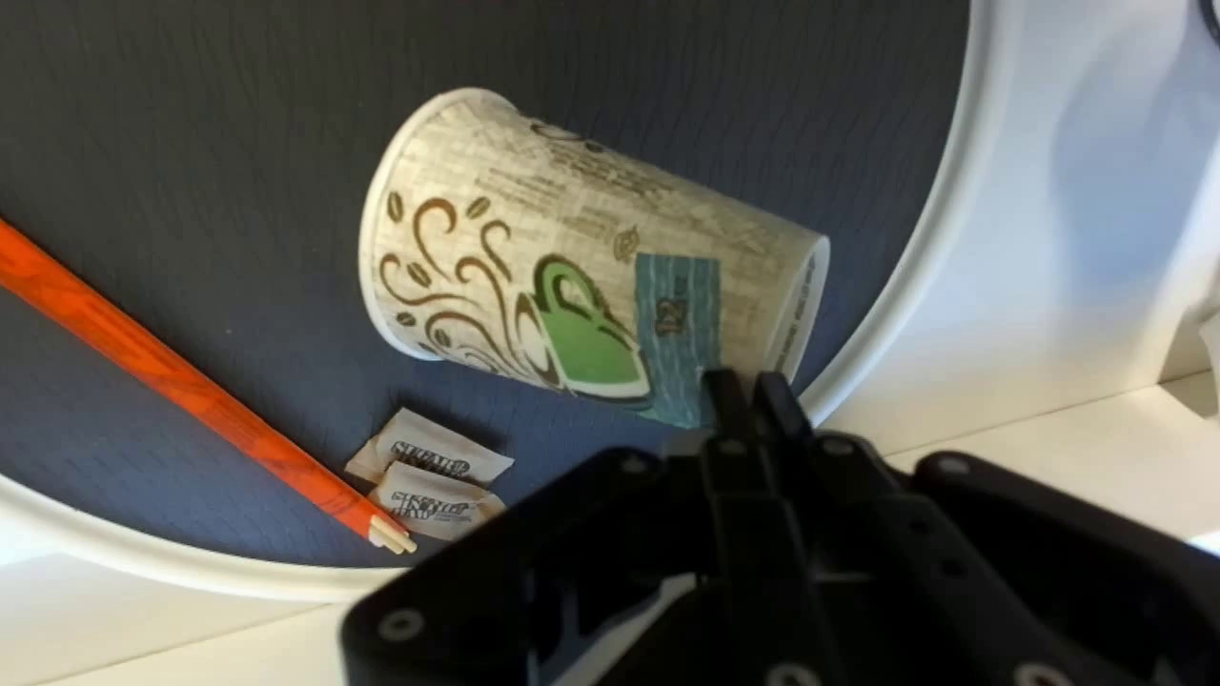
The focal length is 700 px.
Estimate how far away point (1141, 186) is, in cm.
34.3
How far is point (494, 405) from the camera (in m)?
0.314
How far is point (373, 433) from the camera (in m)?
0.308
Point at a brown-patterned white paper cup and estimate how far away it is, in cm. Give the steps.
Pixel: (580, 238)
Endpoints: (554, 390), (620, 155)
Apparent size = sqrt((620 - 554)**2 + (390 - 155)**2) = 244 px
Physical size ~ 6.3 cm
Depth = focal length * physical size / apparent size = 700 * 6.3 / 244 = 18.1 cm
